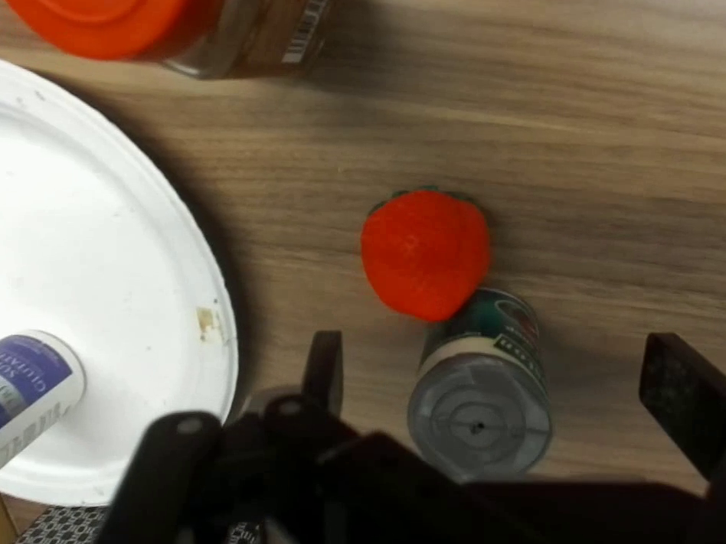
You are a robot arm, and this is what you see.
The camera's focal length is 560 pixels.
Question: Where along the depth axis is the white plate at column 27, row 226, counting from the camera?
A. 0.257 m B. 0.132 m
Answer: A

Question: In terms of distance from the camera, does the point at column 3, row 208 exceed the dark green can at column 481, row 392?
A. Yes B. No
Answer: A

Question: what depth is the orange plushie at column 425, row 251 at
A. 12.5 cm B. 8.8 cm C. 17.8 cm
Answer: C

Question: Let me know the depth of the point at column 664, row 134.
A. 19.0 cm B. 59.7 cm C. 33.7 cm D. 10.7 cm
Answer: A

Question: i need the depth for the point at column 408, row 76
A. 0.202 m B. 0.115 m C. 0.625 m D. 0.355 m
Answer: A

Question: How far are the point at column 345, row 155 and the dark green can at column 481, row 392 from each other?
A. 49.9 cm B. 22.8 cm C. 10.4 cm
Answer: C

